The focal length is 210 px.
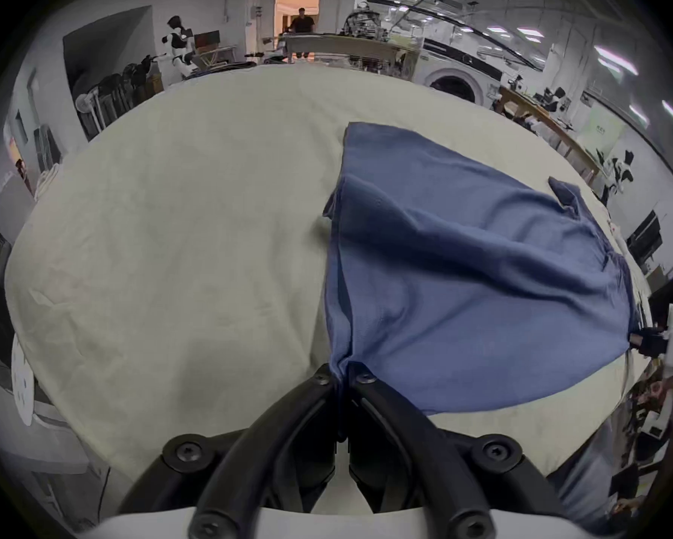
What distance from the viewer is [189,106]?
0.276 meters

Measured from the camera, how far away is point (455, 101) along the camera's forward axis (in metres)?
0.535

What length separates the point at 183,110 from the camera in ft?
0.898

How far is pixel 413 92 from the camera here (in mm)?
462

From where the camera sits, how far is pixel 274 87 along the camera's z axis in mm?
328
